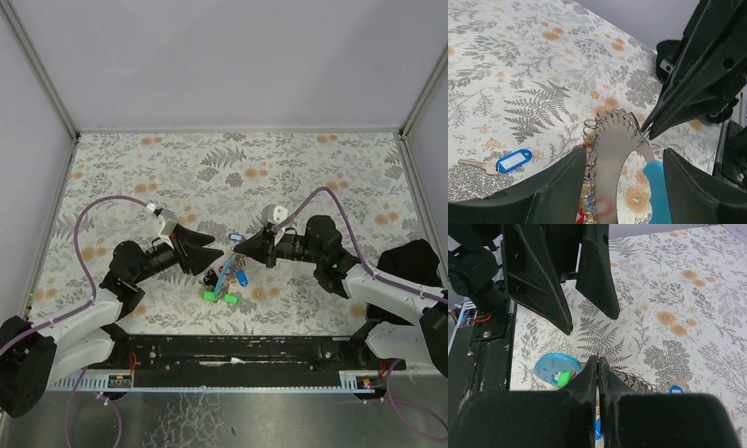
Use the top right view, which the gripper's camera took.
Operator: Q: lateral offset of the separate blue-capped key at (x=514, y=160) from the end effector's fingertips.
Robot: 151 mm to the left.
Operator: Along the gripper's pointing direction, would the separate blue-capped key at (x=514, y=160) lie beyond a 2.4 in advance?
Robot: Yes.
